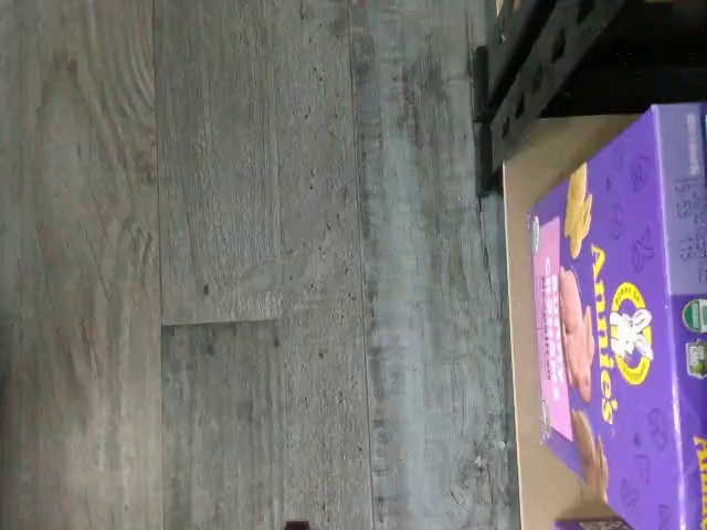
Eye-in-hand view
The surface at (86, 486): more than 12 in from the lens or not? yes
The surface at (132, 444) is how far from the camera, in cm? The surface at (132, 444) sits 45.8 cm from the camera.
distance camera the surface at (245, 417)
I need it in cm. The surface at (245, 417) lies at roughly 45.8 cm from the camera.
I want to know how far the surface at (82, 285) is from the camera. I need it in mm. The camera is separated from the surface at (82, 285) by 469 mm.
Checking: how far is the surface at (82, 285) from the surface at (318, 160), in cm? In the real scene, the surface at (82, 285) and the surface at (318, 160) are separated by 18.7 cm, point to point.
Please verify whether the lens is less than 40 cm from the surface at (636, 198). yes
